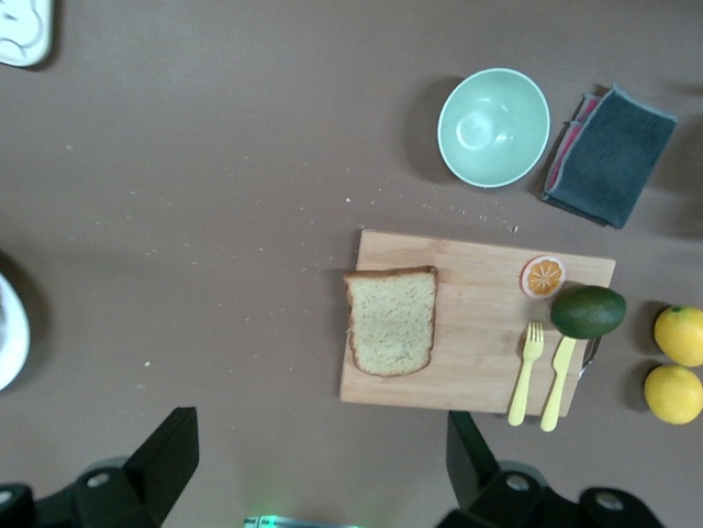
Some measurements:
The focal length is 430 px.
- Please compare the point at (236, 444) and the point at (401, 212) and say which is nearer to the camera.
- The point at (401, 212).
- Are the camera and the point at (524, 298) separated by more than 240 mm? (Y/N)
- Y
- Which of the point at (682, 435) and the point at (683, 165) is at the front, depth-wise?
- Looks like the point at (683, 165).
